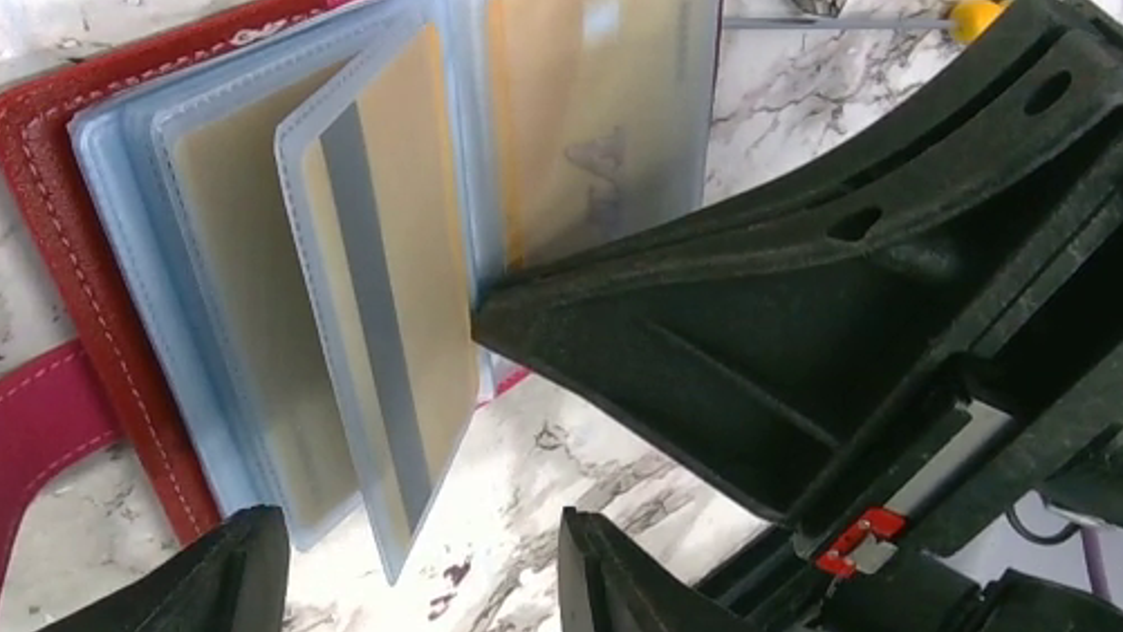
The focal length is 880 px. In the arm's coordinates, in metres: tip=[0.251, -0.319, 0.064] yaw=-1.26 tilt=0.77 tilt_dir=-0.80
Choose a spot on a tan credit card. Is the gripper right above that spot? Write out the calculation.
Tan credit card: at (595, 48)
Spot straight below the gripper: (297, 435)
Error right in the picture ≈ 0.075 m
Error up in the picture ≈ 0.065 m
Picture right, in the arm's axes = (cos(yaw), sin(yaw)) = (cos(-1.26), sin(-1.26)) = (0.306, -0.952)
Picture up, in the arm's axes = (-sin(yaw), cos(yaw)) = (0.952, 0.306)
Move = error right × picture right + error up × picture up = 0.075 × (0.306, -0.952) + 0.065 × (0.952, 0.306) = (0.085, -0.052) m
Goal = tip + move = (0.251, -0.319) + (0.085, -0.052) = (0.336, -0.371) m
Length of the move = √(0.085² + (-0.052)²) = 0.100 m
Lined up (within 0.02 m)? 0.100 ≥ 0.02, so no
